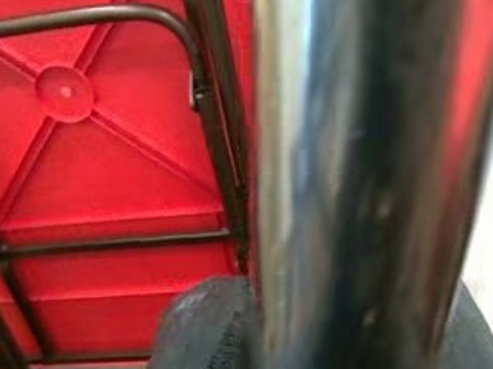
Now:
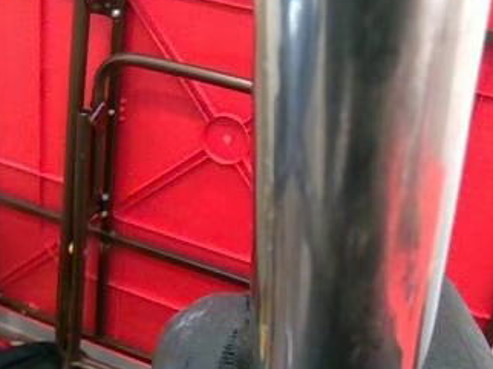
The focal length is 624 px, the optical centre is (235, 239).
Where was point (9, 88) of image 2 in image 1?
out of view
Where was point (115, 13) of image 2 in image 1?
out of view
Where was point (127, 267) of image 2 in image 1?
[40, 274]
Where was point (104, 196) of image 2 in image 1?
out of view
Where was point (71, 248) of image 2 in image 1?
out of view
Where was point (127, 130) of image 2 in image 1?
out of view
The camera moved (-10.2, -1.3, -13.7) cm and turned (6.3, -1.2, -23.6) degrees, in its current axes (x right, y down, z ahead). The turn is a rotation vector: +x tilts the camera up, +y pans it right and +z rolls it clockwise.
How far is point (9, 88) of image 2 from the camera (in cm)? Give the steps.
Same point in image 1: out of view, so can't triangulate
Estimated depth ≈ 97.5 cm
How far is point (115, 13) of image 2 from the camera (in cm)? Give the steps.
Same point in image 1: out of view, so can't triangulate
Estimated depth ≈ 84.5 cm
